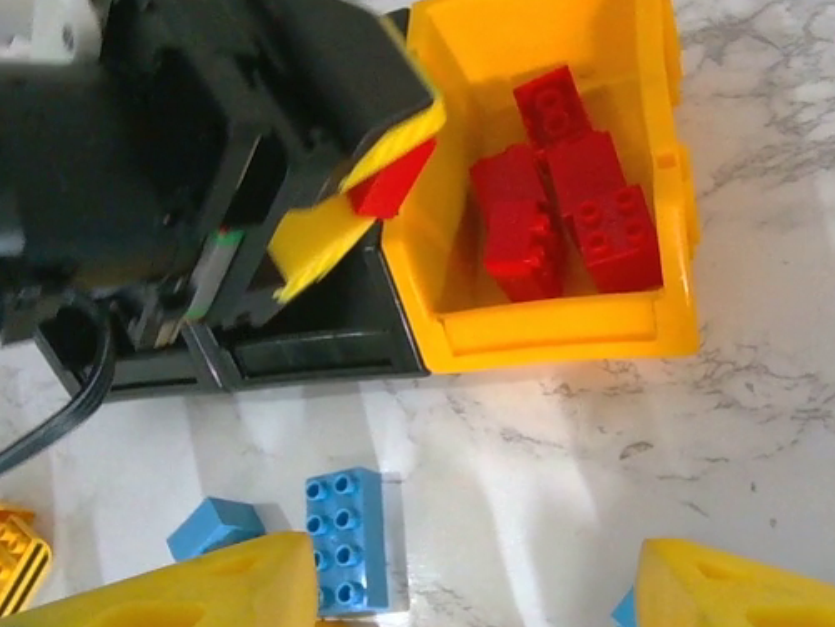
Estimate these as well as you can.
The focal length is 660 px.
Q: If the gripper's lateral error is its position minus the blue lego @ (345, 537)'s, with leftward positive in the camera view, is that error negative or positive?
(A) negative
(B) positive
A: A
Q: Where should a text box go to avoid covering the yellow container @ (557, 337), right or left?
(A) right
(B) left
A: B
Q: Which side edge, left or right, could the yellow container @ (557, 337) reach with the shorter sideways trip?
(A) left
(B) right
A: B
